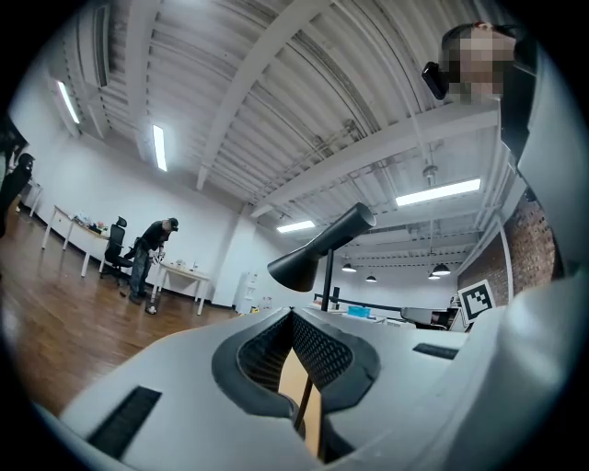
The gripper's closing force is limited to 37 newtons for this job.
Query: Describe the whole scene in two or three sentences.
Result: A fisheye view shows a large room with a wooden floor, white walls and a ribbed ceiling with bright strip lights. A gripper with dark textured fingers fills the foreground, with a black lamp-like object just beyond it. On the left a person in dark clothes and a cap stands by some white tables, and another person with a blurred face is at the upper right.
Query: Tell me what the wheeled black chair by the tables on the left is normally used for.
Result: It is normally used for sitting at a desk or table while working.
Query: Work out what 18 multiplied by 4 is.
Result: It is 72.
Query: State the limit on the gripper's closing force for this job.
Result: The closing force is limited to 37 newtons.
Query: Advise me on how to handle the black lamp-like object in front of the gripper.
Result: Grip it gently by its thin upright stem and keep it steady so that the head doesn't tip it over.
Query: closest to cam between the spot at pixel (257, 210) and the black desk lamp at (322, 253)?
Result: Looks like the black desk lamp at (322, 253).
